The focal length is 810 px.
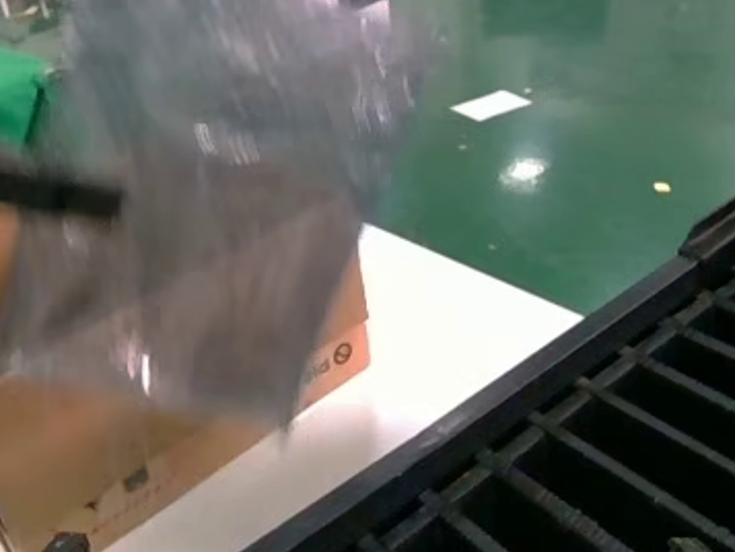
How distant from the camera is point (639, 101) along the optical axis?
2.888 m

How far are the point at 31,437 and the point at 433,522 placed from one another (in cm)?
25.2

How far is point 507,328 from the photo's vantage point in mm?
722

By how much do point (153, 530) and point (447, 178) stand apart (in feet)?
6.874

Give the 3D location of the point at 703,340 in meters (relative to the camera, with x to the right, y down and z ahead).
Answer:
(0.197, 0.037, 0.486)

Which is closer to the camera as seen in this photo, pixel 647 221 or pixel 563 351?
pixel 563 351

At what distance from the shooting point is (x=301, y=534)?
0.369 metres

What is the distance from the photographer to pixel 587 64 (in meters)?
3.242

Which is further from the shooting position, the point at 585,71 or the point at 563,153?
the point at 585,71

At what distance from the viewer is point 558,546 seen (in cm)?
39.6

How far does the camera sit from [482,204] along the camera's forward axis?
241.5 cm

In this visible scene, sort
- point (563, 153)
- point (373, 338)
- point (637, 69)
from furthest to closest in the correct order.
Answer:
point (637, 69) → point (563, 153) → point (373, 338)

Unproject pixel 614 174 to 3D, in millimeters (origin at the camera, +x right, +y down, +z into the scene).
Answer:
(752, -314, 2483)

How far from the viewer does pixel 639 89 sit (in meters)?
2.972

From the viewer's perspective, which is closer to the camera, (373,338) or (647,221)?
(373,338)

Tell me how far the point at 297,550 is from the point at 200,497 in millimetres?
250

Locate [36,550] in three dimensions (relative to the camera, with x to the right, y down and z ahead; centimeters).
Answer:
(-21.3, 17.6, 52.0)

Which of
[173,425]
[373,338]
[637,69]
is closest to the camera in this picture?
[173,425]

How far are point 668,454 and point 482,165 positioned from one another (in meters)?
2.242

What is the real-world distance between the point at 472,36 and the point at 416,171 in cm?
134.0

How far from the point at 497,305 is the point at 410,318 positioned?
8.0 cm

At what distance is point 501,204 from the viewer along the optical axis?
2404 mm

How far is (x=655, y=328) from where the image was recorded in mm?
505
